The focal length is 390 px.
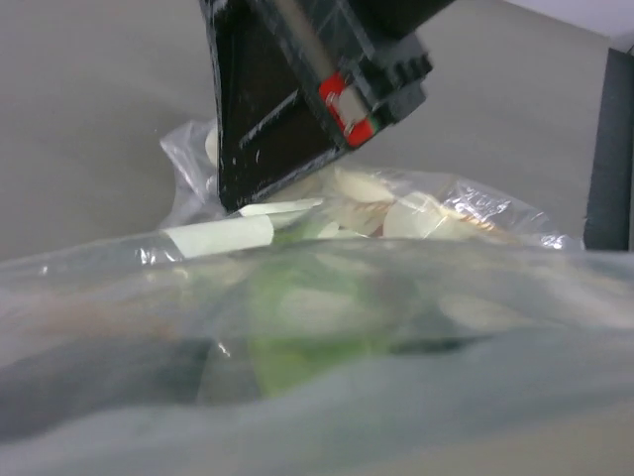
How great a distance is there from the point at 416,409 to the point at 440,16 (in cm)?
34.3

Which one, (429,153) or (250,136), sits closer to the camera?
(250,136)

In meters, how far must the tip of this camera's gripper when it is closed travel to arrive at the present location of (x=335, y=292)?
0.036

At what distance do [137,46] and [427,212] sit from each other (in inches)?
9.60

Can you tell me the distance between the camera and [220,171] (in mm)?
170

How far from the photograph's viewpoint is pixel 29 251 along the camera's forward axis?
181 mm

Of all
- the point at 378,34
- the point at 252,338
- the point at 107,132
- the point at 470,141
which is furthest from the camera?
the point at 470,141

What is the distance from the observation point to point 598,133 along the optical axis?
0.297 metres

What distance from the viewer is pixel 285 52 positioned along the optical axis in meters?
0.117

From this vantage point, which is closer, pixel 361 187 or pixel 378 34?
pixel 378 34

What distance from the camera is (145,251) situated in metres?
0.186

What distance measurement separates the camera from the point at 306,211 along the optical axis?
162 millimetres

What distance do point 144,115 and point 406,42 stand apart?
0.584ft

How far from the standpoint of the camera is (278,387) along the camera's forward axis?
0.521ft

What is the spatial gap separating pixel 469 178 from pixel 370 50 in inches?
6.24

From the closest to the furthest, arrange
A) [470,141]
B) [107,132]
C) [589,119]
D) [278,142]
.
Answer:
[278,142] → [107,132] → [470,141] → [589,119]

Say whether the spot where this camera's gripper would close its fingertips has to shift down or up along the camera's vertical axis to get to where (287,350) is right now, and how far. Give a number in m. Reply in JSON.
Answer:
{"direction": "down", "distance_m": 0.029}

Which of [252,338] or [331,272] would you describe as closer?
[252,338]

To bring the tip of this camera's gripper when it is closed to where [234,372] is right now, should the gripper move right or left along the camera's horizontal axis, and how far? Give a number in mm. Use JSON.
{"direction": "left", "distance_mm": 37}

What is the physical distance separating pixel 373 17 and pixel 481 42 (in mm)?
280

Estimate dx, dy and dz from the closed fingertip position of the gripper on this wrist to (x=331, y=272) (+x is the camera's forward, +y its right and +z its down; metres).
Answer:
(0.040, 0.004, -0.003)

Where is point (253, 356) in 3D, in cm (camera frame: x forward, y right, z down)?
(16.4, -2.9, 5.0)

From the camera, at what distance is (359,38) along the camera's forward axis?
0.349 feet

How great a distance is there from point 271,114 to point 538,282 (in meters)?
0.166

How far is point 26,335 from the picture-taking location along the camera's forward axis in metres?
0.165

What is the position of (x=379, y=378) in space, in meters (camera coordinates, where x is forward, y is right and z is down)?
(0.167, 0.025, 0.060)

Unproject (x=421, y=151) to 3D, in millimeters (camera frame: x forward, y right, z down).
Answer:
(252, 65, -57)
